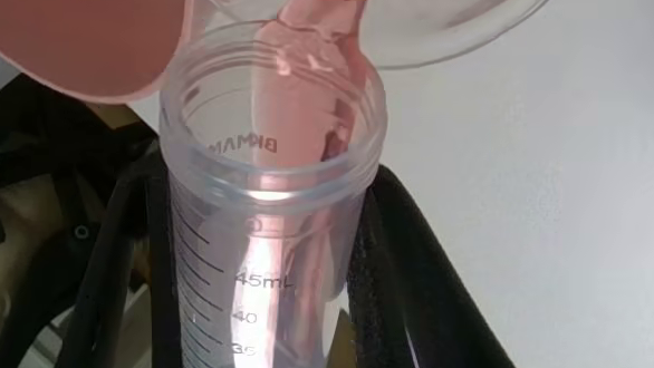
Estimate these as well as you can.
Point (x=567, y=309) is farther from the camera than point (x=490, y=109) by 47 millimetres.
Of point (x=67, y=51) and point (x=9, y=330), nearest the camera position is point (x=67, y=51).
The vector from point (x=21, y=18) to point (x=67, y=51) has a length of 24 millimetres.
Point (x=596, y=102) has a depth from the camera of 236 millimetres.
